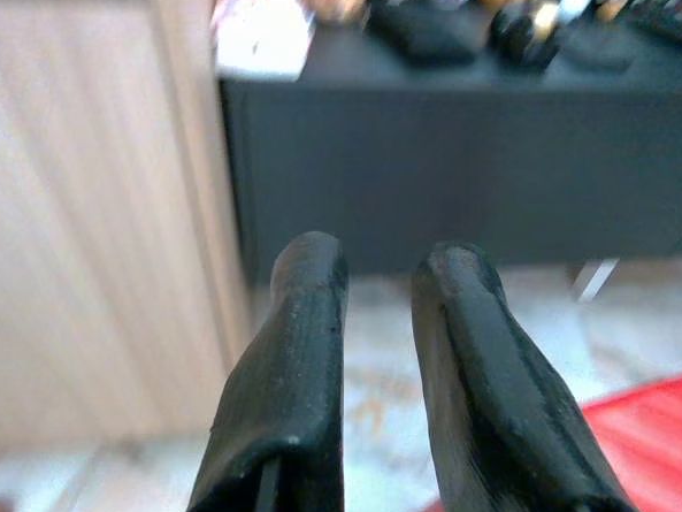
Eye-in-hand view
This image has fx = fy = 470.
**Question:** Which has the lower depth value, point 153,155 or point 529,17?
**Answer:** point 153,155

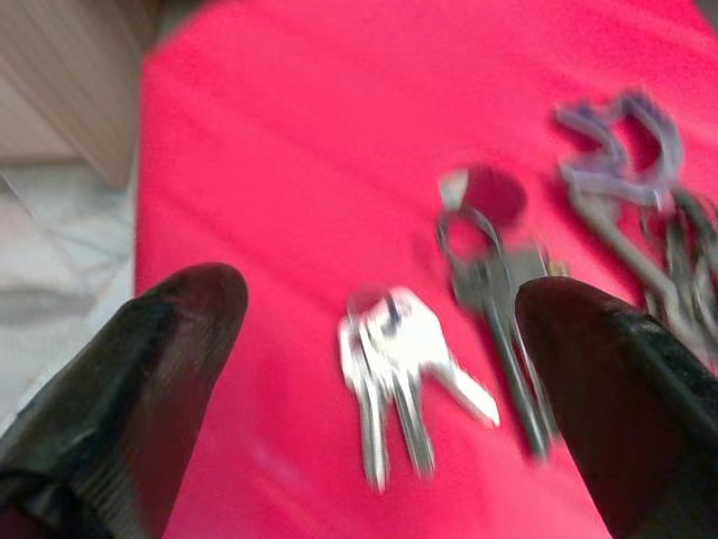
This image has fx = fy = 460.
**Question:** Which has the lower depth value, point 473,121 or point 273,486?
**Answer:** point 273,486

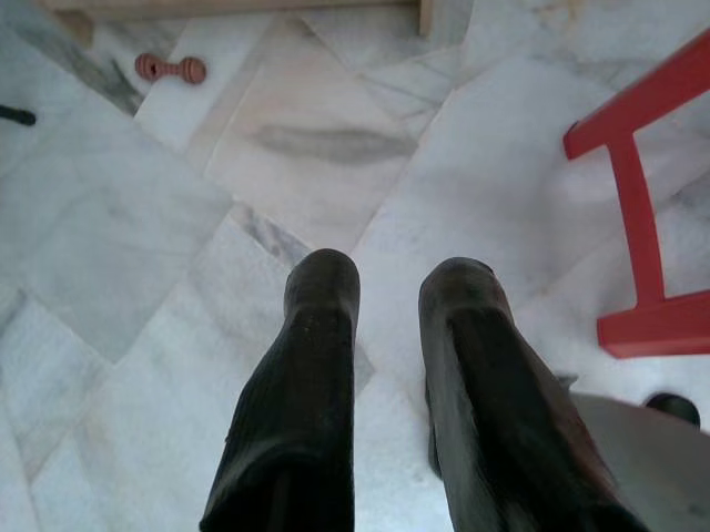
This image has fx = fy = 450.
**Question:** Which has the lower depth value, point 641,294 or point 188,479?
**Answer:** point 641,294

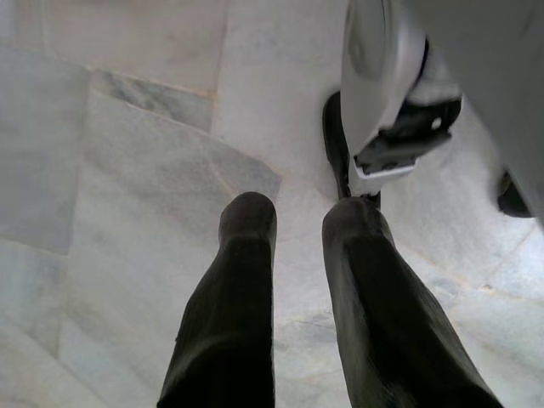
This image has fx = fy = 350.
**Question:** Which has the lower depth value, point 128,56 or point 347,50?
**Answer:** point 347,50

